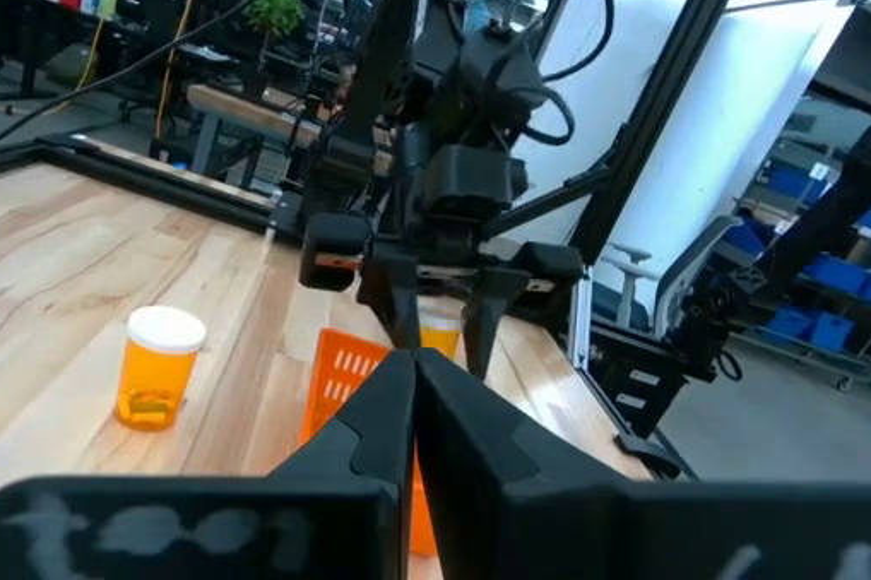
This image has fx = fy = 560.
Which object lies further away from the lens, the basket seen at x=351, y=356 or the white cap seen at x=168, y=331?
basket

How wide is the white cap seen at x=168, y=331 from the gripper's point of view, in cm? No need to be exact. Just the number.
4

